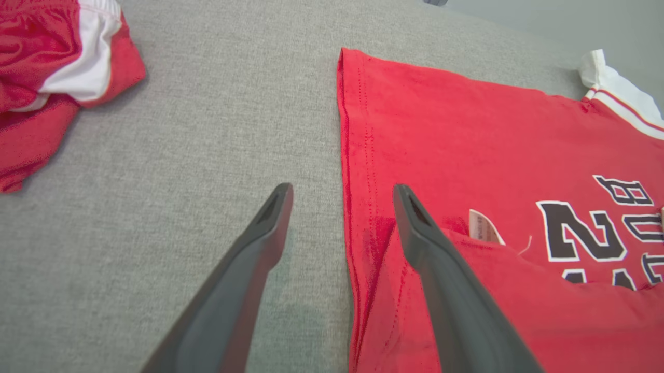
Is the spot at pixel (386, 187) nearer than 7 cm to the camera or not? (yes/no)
no
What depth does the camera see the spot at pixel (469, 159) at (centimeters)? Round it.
19
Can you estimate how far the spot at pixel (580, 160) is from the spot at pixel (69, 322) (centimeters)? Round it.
37
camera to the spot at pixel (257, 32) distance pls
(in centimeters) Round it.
21
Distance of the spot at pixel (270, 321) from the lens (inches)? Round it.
5
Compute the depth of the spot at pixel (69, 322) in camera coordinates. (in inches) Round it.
4
